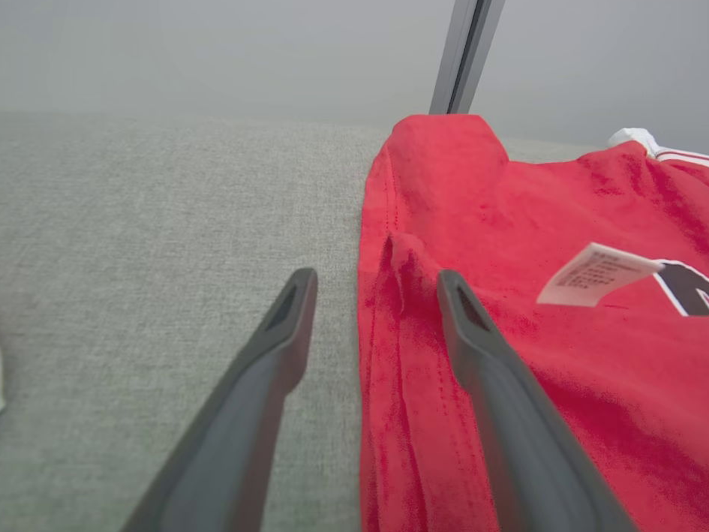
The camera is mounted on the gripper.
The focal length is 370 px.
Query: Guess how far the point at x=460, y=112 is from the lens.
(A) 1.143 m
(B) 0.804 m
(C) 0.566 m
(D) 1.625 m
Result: (C) 0.566 m
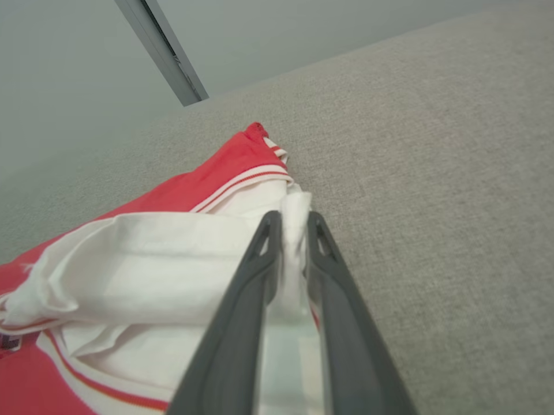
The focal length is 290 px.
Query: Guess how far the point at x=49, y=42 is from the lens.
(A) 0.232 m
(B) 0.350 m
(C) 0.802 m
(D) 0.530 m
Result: (D) 0.530 m
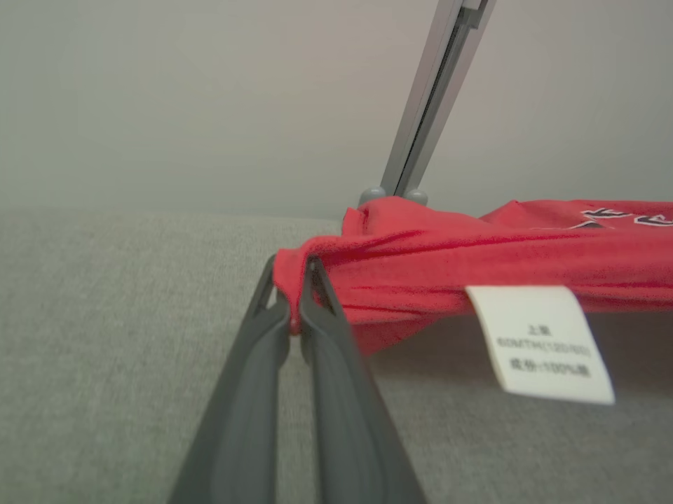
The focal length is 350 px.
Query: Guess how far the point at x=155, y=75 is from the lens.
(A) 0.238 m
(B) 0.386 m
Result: (B) 0.386 m
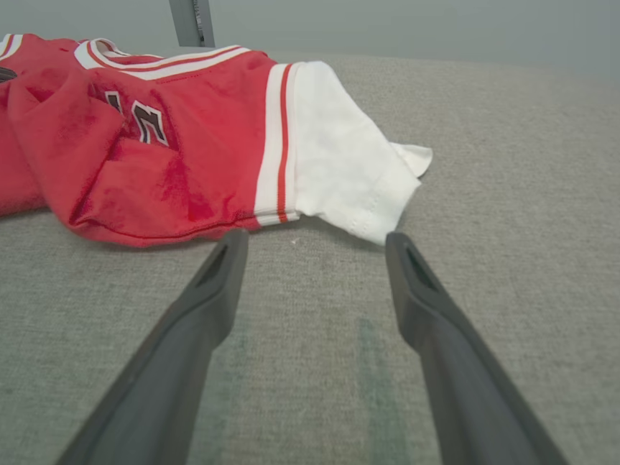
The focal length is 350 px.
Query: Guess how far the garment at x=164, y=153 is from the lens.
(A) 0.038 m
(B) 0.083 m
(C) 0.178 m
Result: (C) 0.178 m
